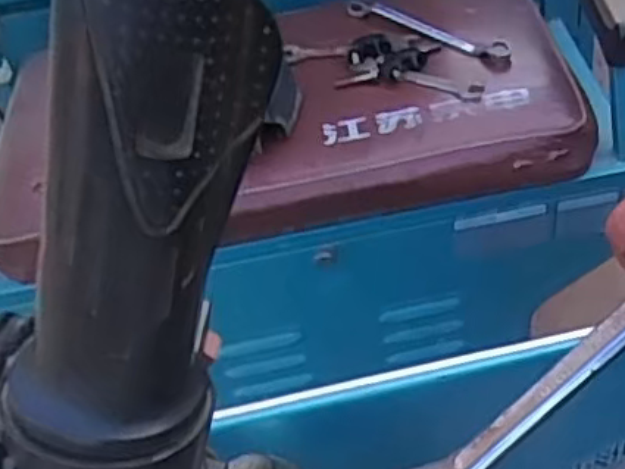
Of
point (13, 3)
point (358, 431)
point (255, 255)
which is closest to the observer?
point (358, 431)

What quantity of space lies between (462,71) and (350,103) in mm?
126

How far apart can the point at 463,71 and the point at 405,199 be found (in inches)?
6.73

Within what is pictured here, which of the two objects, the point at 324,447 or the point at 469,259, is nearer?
the point at 324,447

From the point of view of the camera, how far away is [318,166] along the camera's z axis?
0.829 m

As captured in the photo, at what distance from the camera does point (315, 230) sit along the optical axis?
0.840m

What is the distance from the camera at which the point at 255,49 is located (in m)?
0.169

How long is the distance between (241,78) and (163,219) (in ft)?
0.104

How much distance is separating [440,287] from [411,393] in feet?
1.495

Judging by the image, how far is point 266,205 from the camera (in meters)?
0.811

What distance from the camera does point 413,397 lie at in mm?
482

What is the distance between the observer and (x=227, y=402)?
1012 millimetres

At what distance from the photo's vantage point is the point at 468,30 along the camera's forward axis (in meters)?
0.930

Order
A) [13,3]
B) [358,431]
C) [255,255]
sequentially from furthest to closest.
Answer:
[13,3] → [255,255] → [358,431]

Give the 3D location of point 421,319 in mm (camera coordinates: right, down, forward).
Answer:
(126, 97, 955)

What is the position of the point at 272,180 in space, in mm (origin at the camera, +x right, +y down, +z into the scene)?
(-35, -52, 818)

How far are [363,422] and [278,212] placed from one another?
359mm

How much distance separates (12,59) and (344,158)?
44.7 centimetres

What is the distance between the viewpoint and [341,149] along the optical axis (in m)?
0.846

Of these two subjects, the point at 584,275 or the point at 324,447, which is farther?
the point at 584,275

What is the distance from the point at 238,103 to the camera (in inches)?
6.87

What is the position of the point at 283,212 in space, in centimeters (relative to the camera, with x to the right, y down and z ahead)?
(-2.5, -2.1, 82.0)

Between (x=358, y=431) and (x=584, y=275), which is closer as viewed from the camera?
(x=358, y=431)
